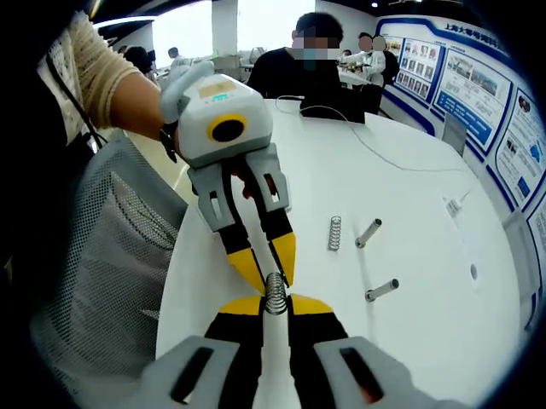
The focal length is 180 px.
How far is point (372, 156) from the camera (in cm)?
39.1
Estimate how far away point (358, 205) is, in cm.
28.8
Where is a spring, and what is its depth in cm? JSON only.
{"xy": [273, 293], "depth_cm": 12.7}
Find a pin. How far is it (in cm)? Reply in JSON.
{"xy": [368, 231], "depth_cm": 21.2}
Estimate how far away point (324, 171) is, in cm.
33.6
